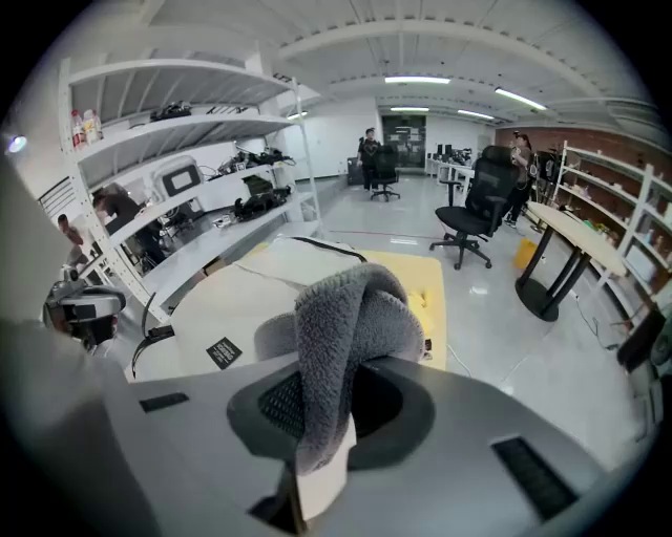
<question>What distance is the cloth located at (353,315) from the camera at?</question>
<answer>Around 7 centimetres.</answer>
<question>Give the depth of point (468,243) relative to the camera.</question>
<answer>Around 136 centimetres.</answer>
<question>Give me the range from the camera to point (343,126).</question>
<answer>Around 388 centimetres.</answer>
<question>Compared with point (340,131), is point (456,157) farther from the camera?</question>
<answer>No.</answer>
<question>How much farther than point (191,214) is point (322,172) from the camera?</question>
<answer>Around 126 centimetres.</answer>
<question>Checking: how far is point (396,308) from my camera right now?</question>
<answer>Around 9 centimetres.</answer>
